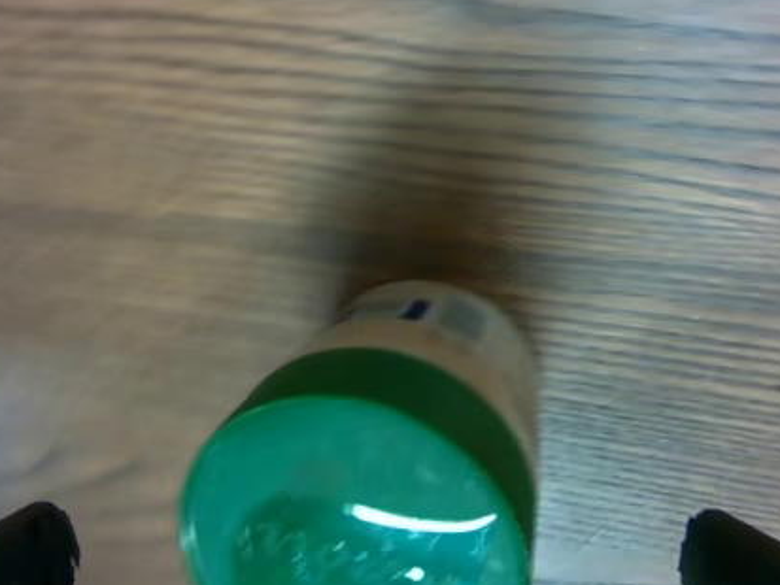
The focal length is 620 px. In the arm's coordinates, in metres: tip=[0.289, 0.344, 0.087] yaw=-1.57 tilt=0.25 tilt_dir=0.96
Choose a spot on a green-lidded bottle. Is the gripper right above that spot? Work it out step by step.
Green-lidded bottle: at (356, 518)
Going straight down, the gripper lands at: (397, 517)
Gap right in the picture ≈ -0.007 m
Gap up in the picture ≈ -0.001 m
Picture right, in the arm's axes = (cos(yaw), sin(yaw)) = (cos(-1.57), sin(-1.57)) = (0.001, -1.000)
Picture up, in the arm's axes = (-sin(yaw), cos(yaw)) = (1.000, 0.001)
Move = gap right · picture right + gap up · picture up = -0.007 · (0.001, -1.000) + (-0.001) · (1.000, 0.001) = (-0.001, 0.007) m
Target = tip + move = (0.289, 0.344) + (-0.001, 0.007) = (0.288, 0.351) m
Distance to move = √((-0.001)² + 0.007²) = 0.007 m
Lined up (within 0.02 m)? 0.007 < 0.02, so yes
